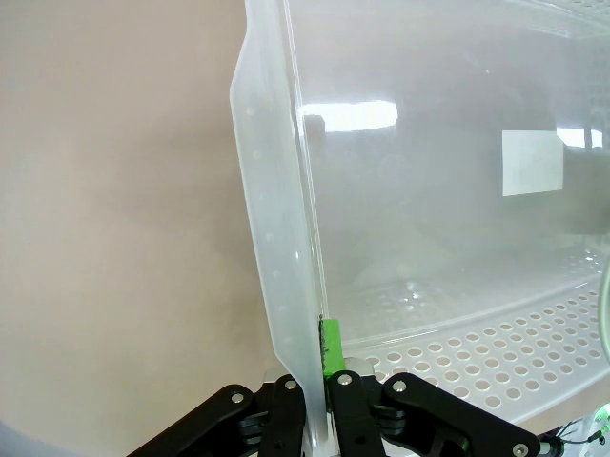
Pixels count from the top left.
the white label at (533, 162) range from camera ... 18cm
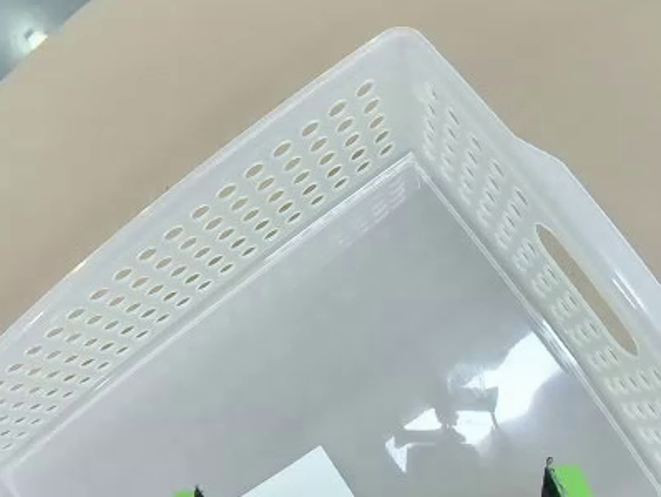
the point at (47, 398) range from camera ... 24cm
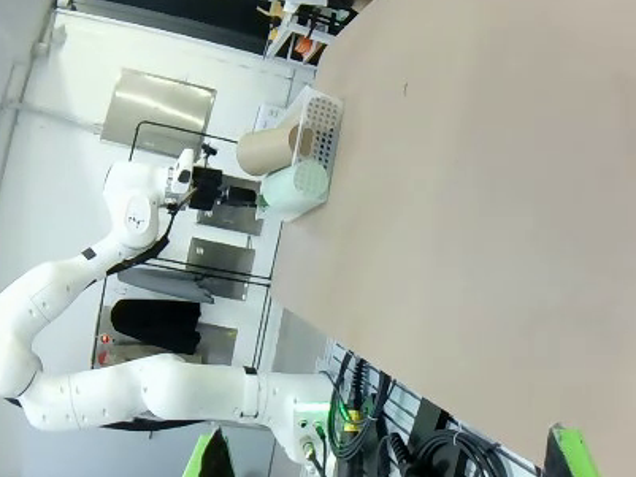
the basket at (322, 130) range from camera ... 98cm
